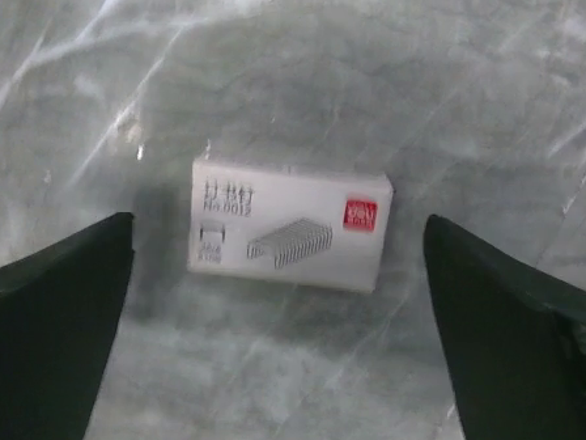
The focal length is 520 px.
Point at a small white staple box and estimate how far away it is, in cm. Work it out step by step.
Location: (266, 223)
Endpoints: (191, 215), (383, 234)
Span in the image = √((383 − 191)² + (234 − 215)²) = 193 px
Physical span ≈ 5.2 cm
Depth = focal length × physical span ÷ span in the image = 520 × 5.2 ÷ 193 = 14.0 cm
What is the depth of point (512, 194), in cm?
15.5
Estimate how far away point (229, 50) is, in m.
0.143
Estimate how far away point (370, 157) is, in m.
0.152
